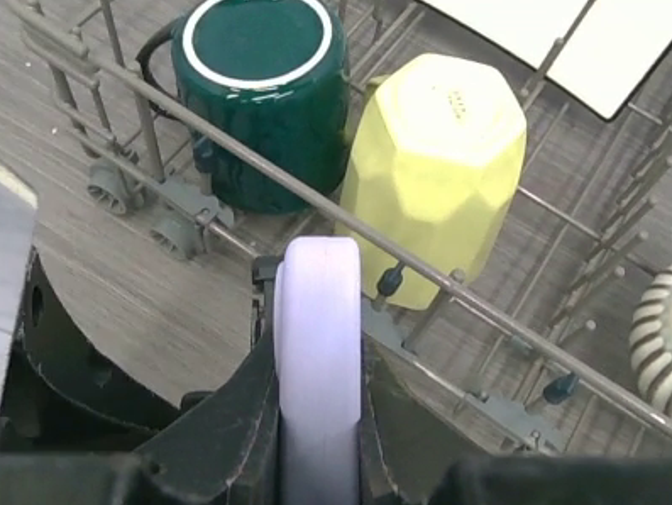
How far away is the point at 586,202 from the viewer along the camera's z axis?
1.418 feet

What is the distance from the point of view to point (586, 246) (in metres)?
0.418

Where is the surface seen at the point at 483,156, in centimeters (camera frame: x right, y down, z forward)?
(5.8, -3.8, 26.3)

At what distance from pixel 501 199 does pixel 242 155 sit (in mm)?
113

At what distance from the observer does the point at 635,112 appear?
1.510 feet

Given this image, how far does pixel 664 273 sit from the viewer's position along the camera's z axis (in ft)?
1.042

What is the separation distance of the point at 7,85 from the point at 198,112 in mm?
195

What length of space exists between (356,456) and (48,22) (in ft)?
0.767

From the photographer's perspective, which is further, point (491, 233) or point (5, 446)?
point (491, 233)

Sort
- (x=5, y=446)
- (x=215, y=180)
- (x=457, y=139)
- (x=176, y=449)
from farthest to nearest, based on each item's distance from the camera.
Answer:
1. (x=215, y=180)
2. (x=457, y=139)
3. (x=5, y=446)
4. (x=176, y=449)

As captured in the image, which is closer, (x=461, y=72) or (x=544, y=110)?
(x=461, y=72)

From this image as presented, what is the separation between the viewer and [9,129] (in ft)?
1.355

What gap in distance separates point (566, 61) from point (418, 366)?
229 millimetres

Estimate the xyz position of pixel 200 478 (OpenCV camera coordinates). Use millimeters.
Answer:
(-14, 24, 69)

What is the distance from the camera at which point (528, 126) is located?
0.453 meters

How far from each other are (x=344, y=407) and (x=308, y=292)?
0.062 feet

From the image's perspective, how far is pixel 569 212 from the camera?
1.403ft

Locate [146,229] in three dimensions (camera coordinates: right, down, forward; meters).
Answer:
(-0.113, -0.013, 0.395)

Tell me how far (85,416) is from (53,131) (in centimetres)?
32.3

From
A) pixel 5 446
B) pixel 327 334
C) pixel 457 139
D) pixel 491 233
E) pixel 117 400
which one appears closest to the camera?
pixel 327 334

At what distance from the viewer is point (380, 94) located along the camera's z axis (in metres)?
0.276

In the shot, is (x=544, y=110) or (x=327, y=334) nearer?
(x=327, y=334)

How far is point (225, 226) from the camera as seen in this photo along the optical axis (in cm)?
32.1
